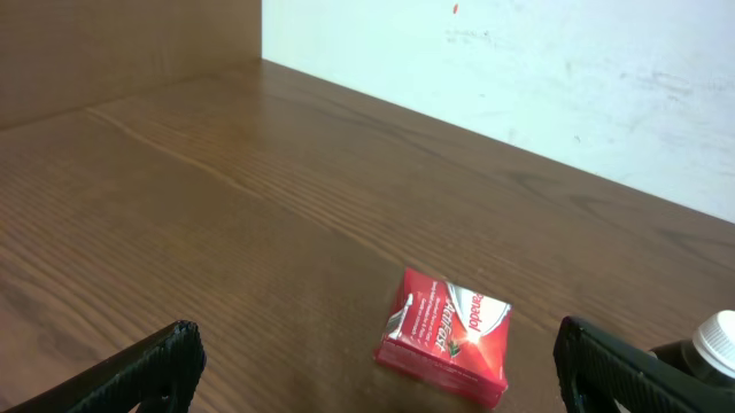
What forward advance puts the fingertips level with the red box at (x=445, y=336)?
11.5cm

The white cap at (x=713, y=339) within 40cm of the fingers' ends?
yes

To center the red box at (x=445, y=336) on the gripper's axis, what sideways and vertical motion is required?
5.0cm right; 11.5cm down

